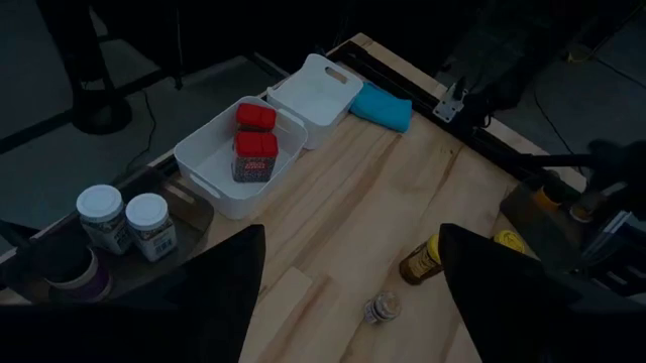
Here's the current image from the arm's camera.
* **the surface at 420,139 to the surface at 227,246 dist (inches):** 29.9
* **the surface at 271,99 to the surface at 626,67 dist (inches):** 187.2
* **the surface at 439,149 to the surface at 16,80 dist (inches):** 74.5
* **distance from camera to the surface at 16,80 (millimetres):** 1502
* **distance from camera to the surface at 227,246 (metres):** 0.086
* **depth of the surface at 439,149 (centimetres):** 78.9
